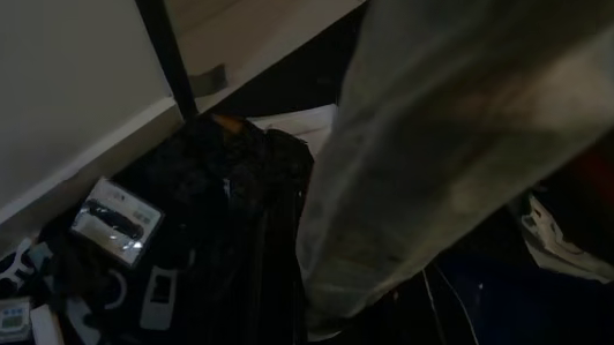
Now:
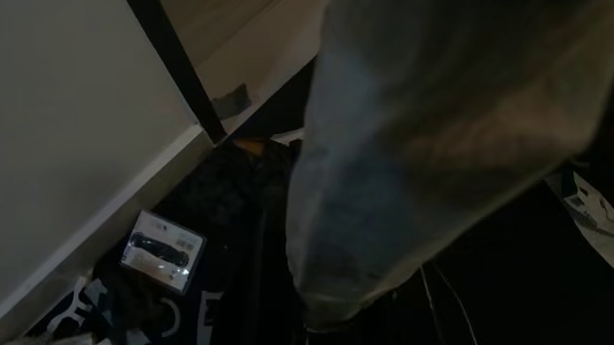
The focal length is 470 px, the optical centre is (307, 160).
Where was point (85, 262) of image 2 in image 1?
[33, 224]
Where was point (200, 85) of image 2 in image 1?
[179, 58]
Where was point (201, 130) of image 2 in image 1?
[173, 104]
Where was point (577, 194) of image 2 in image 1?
[531, 214]
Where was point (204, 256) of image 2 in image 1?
[160, 232]
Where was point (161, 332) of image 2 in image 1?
[104, 304]
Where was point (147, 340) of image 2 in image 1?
[88, 311]
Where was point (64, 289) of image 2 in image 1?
[5, 248]
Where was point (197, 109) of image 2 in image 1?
[173, 81]
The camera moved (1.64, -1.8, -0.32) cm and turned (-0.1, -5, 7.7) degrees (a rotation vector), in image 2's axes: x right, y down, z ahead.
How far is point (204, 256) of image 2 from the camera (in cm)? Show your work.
Same point in image 1: (160, 232)
Lens distortion: small
Corrected for the turn = (160, 232) rotated by (0.1, 5, -7.7) degrees = (214, 245)
Disparity in y = 245 - 256 = -11 px
Pixels from centre = 245 - 160 = 85 px
Depth = (focal length × move down - pixels from centre × move ahead) / disparity = (470 × (-1.8) - 85 × (-0.32)) / (-11) = (-846 - (-27.2)) / (-11) = -818.8 / (-11) = 74.4 cm
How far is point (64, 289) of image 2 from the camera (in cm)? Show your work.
Same point in image 1: (5, 248)
Lens distortion: small
Corrected for the turn = (5, 248) rotated by (0.1, 5, -7.7) degrees = (73, 278)
Disparity in y = 278 - 289 = -11 px
Pixels from centre = 278 - 160 = 118 px
Depth = (focal length × move down - pixels from centre × move ahead) / disparity = (470 × (-1.8) - 118 × (-0.32)) / (-11) = (-846 - (-37.76)) / (-11) = -808.24 / (-11) = 73.5 cm
